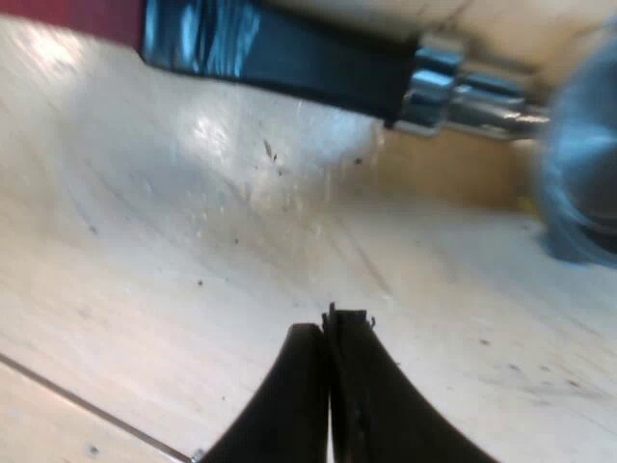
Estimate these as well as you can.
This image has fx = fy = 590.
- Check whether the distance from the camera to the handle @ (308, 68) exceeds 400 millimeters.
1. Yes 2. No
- 2
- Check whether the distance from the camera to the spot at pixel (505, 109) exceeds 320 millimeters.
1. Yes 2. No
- 2
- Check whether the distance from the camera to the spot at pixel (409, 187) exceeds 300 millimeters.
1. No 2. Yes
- 1
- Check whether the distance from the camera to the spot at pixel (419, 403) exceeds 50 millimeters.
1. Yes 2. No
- 1
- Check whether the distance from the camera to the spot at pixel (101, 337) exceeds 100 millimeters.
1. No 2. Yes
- 2
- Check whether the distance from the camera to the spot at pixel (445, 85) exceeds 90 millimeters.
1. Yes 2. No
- 1
